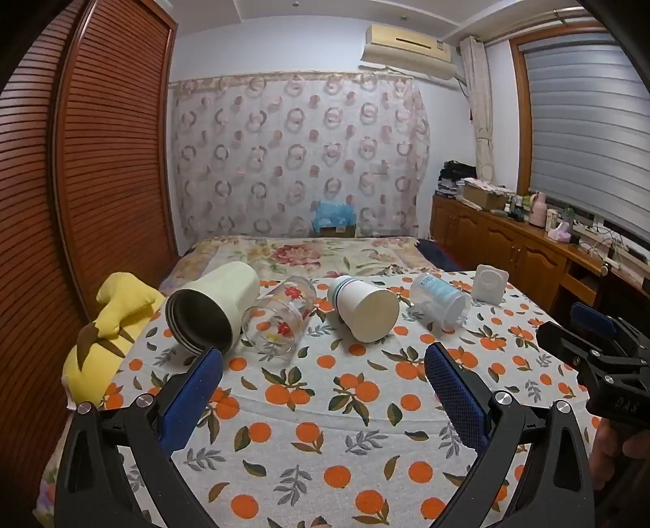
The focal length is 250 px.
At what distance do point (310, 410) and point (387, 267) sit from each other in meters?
0.92

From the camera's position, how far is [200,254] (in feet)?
3.82

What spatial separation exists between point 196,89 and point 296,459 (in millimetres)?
2521

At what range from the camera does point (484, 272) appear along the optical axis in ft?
1.23

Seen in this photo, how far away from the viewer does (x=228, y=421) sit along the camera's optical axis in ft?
0.63

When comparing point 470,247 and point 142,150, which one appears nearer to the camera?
point 142,150

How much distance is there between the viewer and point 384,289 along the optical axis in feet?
0.93

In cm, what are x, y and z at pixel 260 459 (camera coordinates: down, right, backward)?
(15.1, -5.3, -16.0)

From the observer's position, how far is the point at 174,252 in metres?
1.21

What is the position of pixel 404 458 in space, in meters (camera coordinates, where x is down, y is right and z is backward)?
(0.152, 0.066, -0.160)

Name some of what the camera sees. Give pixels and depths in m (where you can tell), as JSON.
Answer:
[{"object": "cream steel tumbler", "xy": [214, 308]}, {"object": "bed", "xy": [304, 256], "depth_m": 1.295}, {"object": "clear flowered glass", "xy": [280, 317]}, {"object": "wooden cabinet", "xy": [507, 244], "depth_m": 1.308}, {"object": "frosted blue-label cup", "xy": [440, 297], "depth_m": 0.307}, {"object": "yellow plush", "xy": [109, 325]}]

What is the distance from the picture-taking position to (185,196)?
1.94 meters

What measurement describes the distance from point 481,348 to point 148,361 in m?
0.43

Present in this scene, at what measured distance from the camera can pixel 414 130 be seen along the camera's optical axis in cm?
189.9

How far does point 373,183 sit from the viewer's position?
6.913ft

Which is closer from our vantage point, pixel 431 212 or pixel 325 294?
pixel 325 294

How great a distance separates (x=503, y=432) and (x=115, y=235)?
3.547ft

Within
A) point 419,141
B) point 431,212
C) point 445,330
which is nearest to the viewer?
point 445,330
